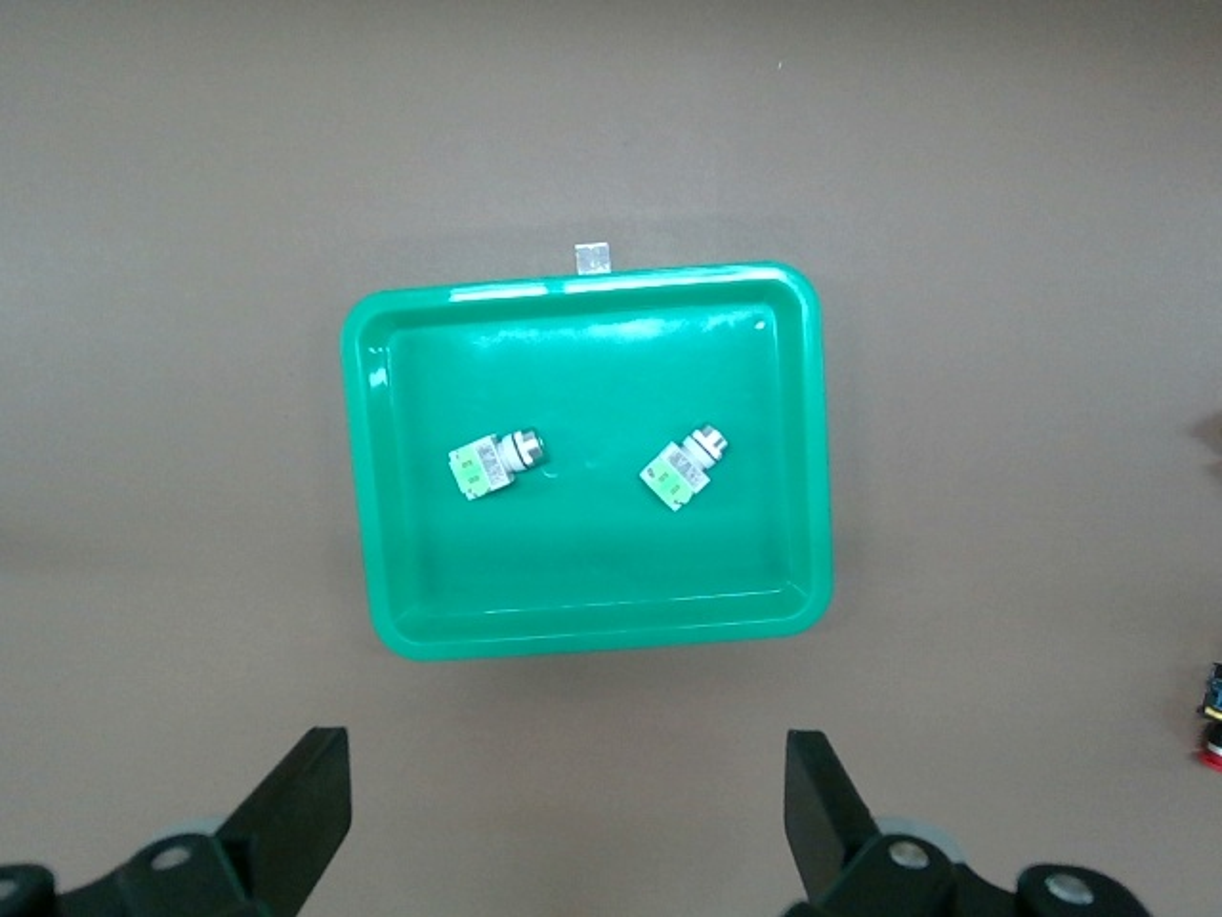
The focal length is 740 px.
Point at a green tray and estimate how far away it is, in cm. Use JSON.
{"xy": [569, 562], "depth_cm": 55.6}
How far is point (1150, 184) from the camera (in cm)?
52.1
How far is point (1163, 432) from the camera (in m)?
0.54
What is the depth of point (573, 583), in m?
0.56
